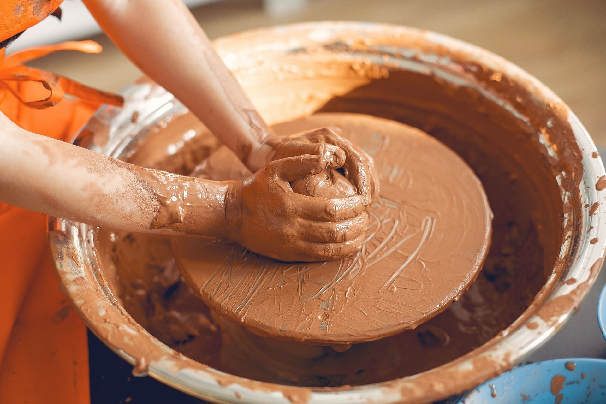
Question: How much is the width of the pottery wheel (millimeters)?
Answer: Approximately 269 mm

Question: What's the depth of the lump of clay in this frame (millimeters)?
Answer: Approximately 650 mm

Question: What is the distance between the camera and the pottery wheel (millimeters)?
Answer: Approximately 656 mm

